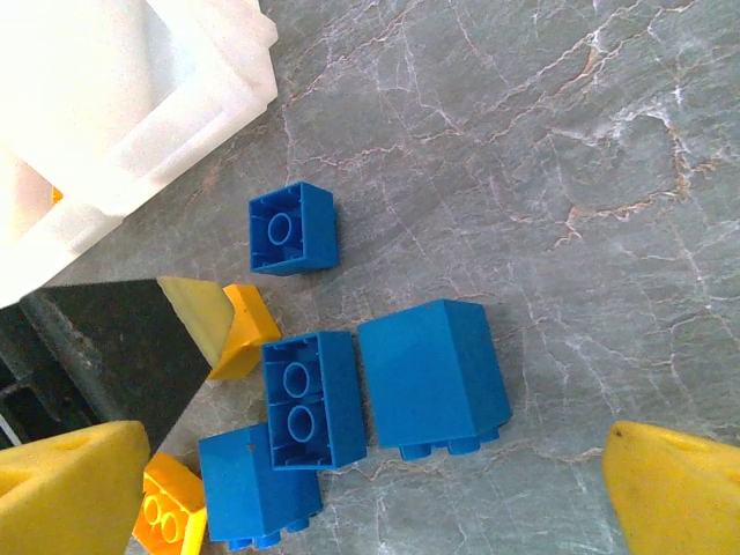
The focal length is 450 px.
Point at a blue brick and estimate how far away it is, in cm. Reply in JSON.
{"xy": [433, 375], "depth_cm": 12.7}
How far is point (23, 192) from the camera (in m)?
0.320
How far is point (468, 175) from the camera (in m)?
0.163
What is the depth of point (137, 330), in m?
0.140
